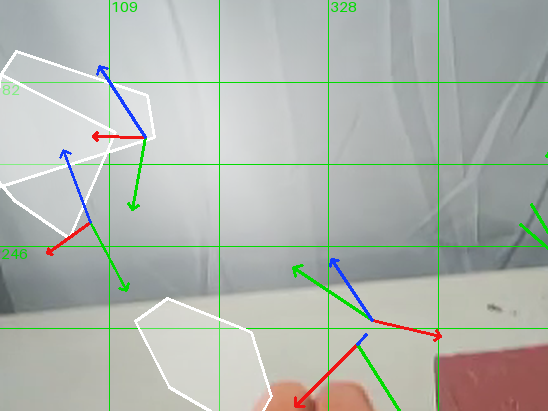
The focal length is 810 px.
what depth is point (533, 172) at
74.0 centimeters
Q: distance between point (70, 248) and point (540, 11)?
47.8 centimeters
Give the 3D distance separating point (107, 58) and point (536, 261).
43.9 centimeters
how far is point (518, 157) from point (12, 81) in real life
45.8 centimeters
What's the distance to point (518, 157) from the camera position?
73.6 centimeters
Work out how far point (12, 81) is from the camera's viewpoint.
73.3 centimeters
